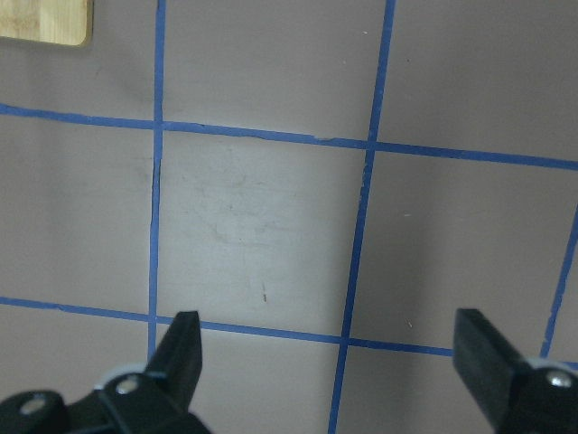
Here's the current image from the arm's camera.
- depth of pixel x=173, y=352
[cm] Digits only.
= 11.6
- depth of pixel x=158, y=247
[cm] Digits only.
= 50.3
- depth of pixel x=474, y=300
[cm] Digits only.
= 49.5
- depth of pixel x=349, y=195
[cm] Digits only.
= 47.7
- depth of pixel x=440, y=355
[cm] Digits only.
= 51.3
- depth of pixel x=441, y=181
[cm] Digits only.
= 46.8
